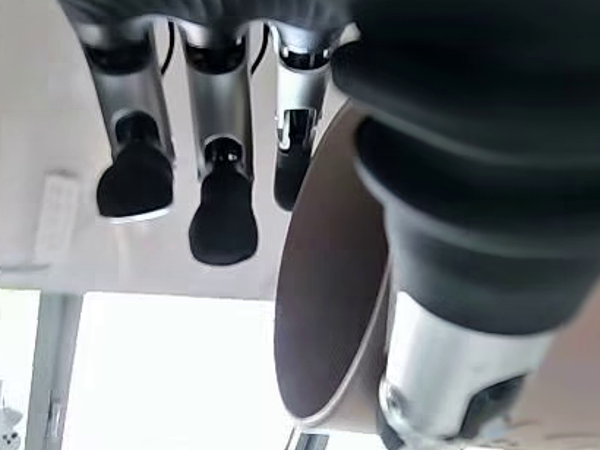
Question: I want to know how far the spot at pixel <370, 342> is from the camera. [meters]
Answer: Approx. 0.095 meters

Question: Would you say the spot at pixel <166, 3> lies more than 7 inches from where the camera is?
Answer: No

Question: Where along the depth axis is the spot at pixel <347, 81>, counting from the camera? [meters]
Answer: Approx. 0.063 meters

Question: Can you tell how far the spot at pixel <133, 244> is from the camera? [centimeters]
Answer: Approx. 109.1 centimeters

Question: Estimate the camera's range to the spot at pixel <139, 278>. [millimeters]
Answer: Approx. 1131 millimeters

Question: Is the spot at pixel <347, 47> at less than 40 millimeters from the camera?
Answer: No

